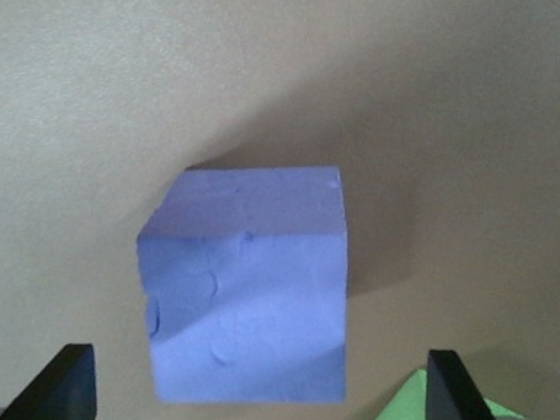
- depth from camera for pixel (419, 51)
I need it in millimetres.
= 195
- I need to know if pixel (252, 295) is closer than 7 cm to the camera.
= no
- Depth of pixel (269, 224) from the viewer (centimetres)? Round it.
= 17
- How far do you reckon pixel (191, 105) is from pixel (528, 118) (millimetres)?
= 125
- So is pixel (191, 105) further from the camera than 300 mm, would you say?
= no
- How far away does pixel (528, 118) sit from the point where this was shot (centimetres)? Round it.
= 20
